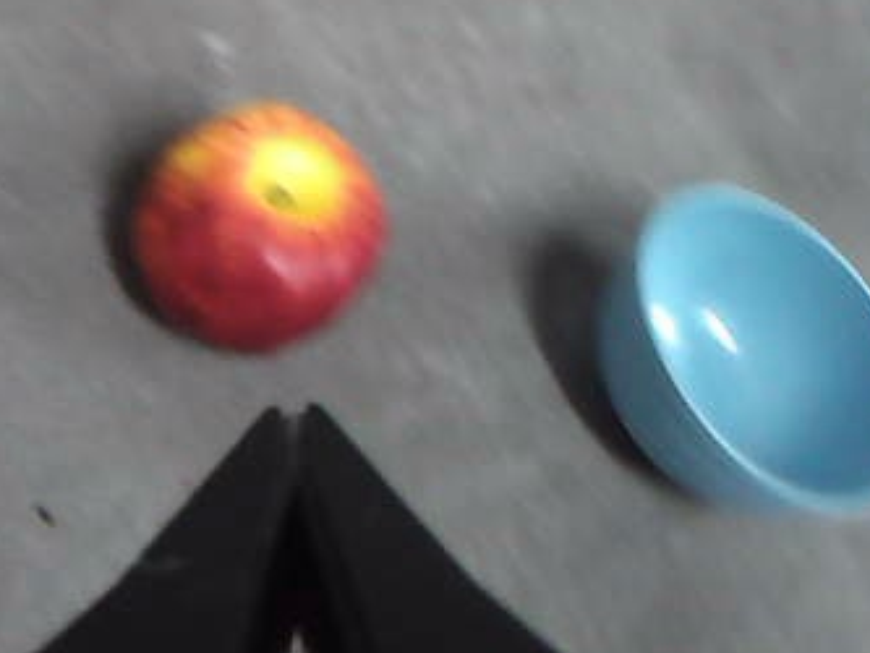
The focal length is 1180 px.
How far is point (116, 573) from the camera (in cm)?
33.1
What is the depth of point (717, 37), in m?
0.61
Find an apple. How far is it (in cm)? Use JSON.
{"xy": [257, 225], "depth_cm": 35.0}
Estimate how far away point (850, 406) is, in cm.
44.3
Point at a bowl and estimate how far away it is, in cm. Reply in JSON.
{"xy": [761, 348], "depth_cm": 47.4}
